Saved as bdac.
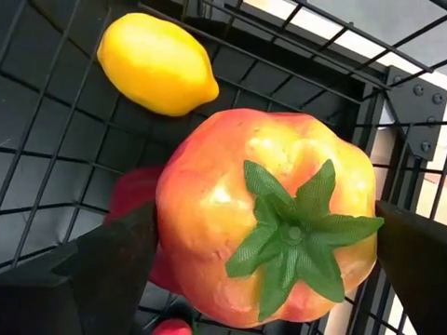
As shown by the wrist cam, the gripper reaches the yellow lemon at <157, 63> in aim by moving up.
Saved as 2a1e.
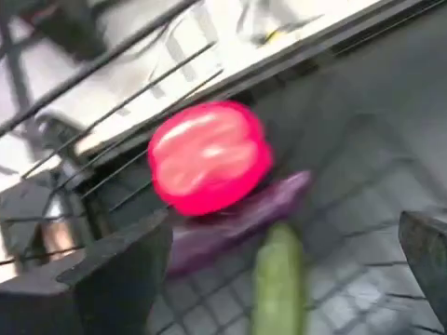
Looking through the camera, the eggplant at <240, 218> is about 23 cm away.
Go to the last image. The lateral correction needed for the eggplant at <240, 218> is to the left.
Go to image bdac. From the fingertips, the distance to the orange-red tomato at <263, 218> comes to 2 cm.
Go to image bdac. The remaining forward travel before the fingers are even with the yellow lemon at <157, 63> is 8 cm.
